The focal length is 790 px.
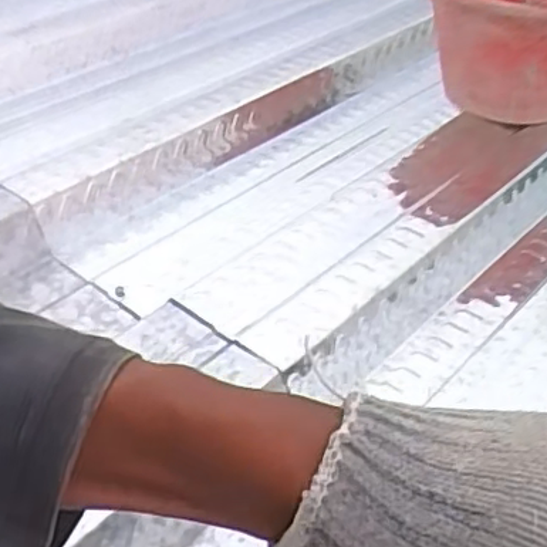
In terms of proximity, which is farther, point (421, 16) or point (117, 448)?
point (421, 16)

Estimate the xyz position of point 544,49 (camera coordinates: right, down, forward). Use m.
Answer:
(0.298, -0.247, 0.861)

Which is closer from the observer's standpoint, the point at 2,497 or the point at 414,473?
the point at 414,473

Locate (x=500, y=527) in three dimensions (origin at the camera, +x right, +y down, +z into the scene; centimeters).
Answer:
(5.9, 6.6, 20.2)

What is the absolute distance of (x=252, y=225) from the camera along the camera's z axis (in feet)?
2.718

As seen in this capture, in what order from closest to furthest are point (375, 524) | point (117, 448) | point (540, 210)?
point (375, 524)
point (117, 448)
point (540, 210)

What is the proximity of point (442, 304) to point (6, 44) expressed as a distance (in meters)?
0.669

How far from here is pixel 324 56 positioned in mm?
1060

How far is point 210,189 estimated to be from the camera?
0.904 meters

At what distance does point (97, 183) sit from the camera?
811 mm

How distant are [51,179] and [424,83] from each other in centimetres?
56.1

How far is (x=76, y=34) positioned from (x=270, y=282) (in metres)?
0.567

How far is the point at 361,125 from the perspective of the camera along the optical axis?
101.9 cm

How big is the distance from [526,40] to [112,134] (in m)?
0.463

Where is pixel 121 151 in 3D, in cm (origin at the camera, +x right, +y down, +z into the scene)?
(-16.0, -12.9, 84.6)

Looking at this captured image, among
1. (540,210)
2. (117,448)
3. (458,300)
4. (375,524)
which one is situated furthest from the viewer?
(540,210)

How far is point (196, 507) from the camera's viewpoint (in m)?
0.237

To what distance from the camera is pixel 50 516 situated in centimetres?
25.2

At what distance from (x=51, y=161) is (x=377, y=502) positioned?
685 mm

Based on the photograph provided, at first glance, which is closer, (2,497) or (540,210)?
(2,497)

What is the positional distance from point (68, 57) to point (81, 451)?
0.948 meters

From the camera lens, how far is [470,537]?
201 mm

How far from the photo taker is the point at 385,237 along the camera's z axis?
75.4 cm
